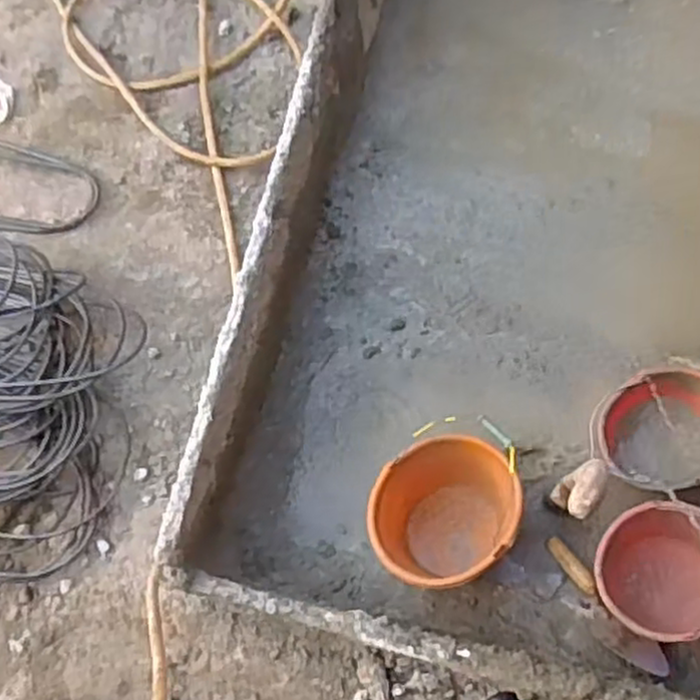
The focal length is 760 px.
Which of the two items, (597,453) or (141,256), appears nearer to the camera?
(597,453)

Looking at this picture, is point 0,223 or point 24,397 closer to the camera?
point 24,397

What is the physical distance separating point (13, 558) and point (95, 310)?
55.5cm

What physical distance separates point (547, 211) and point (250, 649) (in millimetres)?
1113

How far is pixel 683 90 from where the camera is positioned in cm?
176.5

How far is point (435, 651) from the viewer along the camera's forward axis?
1.21m

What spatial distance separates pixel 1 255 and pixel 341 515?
3.409 ft

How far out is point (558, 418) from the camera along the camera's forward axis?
1485 millimetres

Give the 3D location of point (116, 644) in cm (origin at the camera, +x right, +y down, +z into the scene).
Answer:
(-45.6, 58.4, 149.7)

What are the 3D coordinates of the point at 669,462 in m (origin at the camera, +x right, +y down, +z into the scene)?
(0.598, 0.210, 1.350)

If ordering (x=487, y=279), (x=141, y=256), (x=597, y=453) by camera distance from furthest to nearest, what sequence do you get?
(x=141, y=256) > (x=487, y=279) > (x=597, y=453)

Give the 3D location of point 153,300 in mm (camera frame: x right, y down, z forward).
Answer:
(-435, -104, 1795)

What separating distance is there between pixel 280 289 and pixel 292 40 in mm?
765

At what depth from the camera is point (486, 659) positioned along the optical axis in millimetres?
1187

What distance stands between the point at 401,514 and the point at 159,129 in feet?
3.75

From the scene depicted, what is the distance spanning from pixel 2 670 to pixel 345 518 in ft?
2.51

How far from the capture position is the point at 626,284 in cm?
161.9

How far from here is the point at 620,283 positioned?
1.62 meters

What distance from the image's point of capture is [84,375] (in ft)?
5.49

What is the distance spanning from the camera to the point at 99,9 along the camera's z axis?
2.17m

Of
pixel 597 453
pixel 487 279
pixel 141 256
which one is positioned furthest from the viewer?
pixel 141 256

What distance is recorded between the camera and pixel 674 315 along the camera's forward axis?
1.58 metres

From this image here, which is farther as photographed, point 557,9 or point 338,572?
point 557,9
